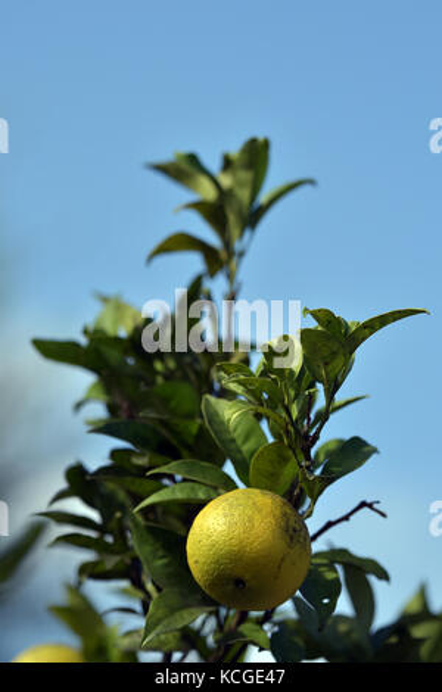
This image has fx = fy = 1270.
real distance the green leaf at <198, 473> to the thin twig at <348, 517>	0.10 m
